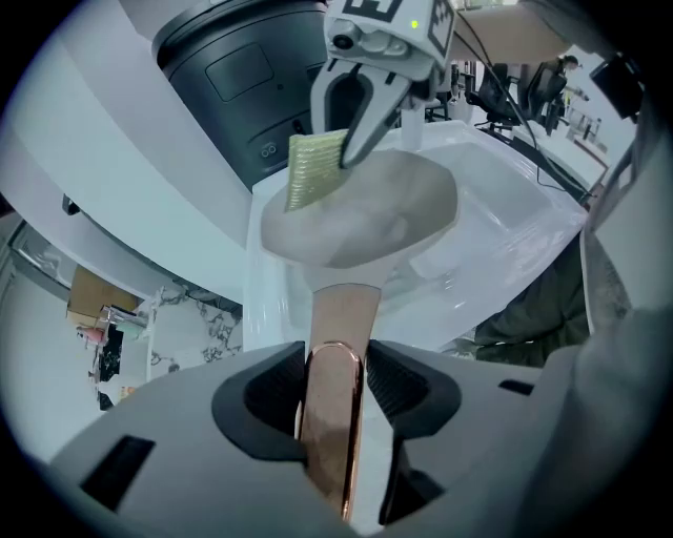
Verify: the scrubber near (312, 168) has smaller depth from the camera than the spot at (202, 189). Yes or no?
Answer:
yes
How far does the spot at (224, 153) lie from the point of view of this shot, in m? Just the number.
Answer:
0.373
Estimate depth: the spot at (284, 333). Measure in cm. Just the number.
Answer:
19.5
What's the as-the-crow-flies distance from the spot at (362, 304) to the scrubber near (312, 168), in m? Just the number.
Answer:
0.123
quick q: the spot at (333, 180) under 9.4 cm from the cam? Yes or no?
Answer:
no
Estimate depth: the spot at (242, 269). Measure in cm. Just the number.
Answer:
37.4
